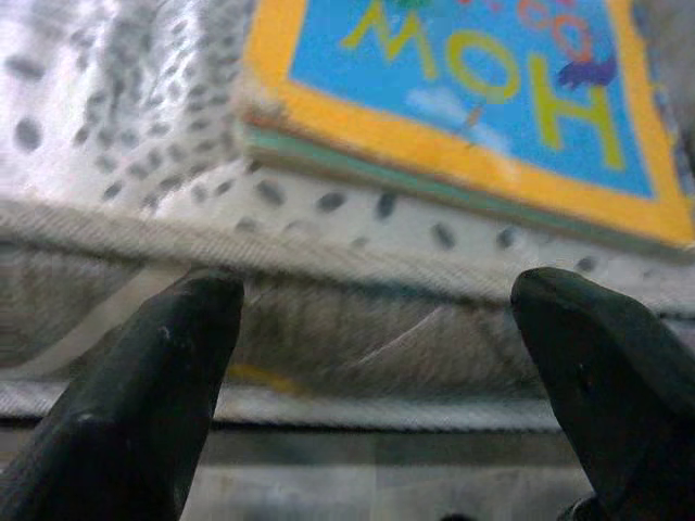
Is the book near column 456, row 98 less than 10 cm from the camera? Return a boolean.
false

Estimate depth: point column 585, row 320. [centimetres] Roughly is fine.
7

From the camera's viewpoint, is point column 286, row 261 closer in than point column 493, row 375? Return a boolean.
true

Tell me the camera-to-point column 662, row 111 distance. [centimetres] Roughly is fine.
17

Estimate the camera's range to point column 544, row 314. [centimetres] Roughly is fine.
9

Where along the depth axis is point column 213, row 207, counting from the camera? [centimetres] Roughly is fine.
11

